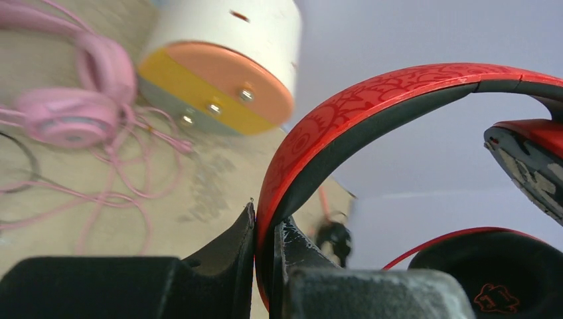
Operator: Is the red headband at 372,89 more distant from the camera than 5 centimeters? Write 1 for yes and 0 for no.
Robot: 1
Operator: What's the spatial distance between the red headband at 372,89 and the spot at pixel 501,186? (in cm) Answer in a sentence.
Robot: I get 90.1 centimeters.
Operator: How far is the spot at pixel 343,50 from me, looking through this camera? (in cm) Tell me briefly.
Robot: 54.8 centimeters, roughly.
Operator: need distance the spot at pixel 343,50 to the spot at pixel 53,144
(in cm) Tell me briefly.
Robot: About 49.1 centimeters, straight-line.
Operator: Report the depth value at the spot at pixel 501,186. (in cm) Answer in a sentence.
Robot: I'd say 79.4 centimeters.
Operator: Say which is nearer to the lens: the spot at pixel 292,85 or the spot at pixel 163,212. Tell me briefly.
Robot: Should be the spot at pixel 292,85.
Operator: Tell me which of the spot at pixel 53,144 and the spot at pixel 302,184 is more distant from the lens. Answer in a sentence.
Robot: The spot at pixel 53,144 sits farther back.
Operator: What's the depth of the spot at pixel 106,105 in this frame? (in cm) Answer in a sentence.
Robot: I'd estimate 36.8 centimeters.
